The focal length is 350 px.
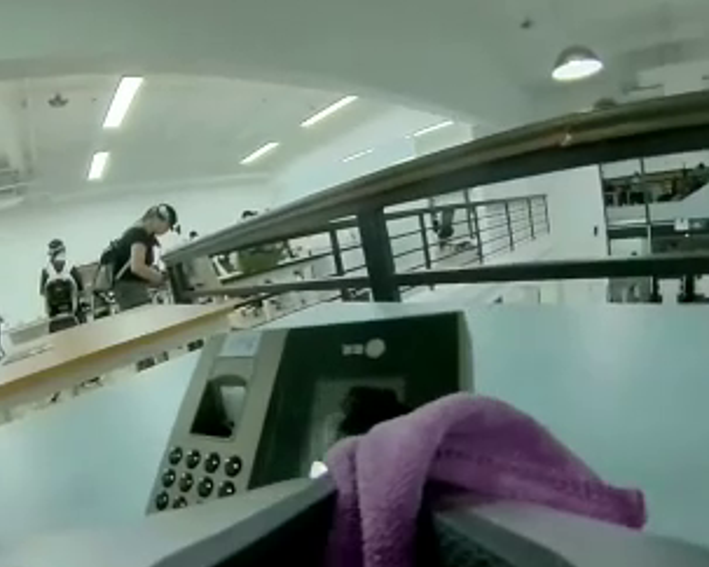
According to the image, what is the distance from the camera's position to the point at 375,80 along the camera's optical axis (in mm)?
2832

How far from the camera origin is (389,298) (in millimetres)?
797

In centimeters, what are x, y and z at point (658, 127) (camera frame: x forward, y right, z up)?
(35.7, 39.8, 21.3)

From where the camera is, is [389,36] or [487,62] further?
[487,62]

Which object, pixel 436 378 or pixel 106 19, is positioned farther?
pixel 106 19

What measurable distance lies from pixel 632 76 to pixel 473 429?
19.550ft

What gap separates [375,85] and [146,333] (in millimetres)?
2769

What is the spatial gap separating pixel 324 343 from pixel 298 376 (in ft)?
0.067

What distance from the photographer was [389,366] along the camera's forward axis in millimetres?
151

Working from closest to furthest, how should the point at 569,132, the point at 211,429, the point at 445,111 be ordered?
1. the point at 211,429
2. the point at 569,132
3. the point at 445,111

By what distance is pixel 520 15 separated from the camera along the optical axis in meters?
2.929

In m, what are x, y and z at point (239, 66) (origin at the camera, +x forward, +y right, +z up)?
(2.039, -0.739, 1.392)

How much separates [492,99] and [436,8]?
1.558 m

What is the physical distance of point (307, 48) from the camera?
91.73 inches

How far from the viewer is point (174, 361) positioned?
0.553 m

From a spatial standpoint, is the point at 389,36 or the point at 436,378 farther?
the point at 389,36

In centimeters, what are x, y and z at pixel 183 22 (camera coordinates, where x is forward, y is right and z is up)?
(172.7, -101.1, 154.6)

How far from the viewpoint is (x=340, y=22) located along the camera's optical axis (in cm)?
242.6

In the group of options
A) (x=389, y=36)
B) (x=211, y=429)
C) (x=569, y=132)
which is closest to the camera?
(x=211, y=429)

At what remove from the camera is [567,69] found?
2.700 meters

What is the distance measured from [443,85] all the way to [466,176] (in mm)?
3477

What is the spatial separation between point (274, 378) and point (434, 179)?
0.546m

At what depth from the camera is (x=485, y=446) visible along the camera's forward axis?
0.093 meters
